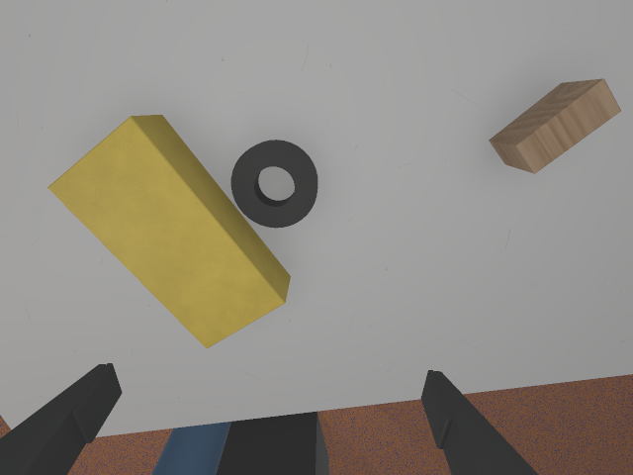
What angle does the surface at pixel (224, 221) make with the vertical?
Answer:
1°
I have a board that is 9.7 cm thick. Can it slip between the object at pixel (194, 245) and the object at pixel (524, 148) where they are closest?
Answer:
yes
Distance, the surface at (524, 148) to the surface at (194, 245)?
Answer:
24.4 cm
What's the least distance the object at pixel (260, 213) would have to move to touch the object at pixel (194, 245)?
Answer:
0.9 cm
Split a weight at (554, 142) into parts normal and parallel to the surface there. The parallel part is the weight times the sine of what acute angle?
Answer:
0°
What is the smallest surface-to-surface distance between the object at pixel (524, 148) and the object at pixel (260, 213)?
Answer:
13.8 cm
